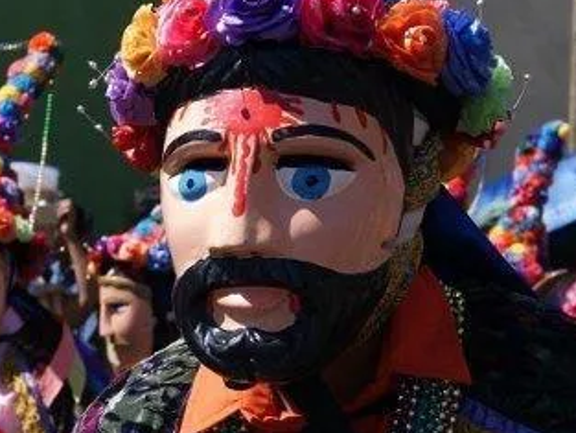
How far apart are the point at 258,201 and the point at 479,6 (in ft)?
1.74

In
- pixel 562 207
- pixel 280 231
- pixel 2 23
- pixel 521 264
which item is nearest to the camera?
pixel 280 231

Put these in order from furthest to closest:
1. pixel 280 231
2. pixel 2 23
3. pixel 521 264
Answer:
pixel 2 23 > pixel 521 264 > pixel 280 231

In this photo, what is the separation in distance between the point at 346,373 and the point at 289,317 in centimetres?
26

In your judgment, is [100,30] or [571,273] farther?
[100,30]

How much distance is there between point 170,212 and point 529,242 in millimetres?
4530

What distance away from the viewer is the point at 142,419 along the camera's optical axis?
2.75 m

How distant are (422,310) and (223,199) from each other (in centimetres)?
35

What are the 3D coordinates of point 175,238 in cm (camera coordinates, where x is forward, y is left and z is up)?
(259, 15, -3)

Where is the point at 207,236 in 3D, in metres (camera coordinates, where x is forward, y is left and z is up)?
(2.53, 0.11, -0.03)

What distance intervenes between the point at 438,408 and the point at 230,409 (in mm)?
288

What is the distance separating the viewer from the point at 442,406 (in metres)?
2.62

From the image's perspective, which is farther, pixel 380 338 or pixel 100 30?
pixel 100 30

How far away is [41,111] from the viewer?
1206cm

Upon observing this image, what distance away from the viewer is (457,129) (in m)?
2.74

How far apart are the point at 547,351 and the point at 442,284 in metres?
0.21

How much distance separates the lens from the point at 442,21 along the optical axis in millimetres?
2603

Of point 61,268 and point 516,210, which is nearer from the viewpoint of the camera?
point 516,210

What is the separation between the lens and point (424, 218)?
114 inches

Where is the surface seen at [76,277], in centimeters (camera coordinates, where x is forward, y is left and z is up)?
(907, 102, -29)

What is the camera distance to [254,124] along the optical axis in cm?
254

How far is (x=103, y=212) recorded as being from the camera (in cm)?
1268

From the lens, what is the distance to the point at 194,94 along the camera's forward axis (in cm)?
262
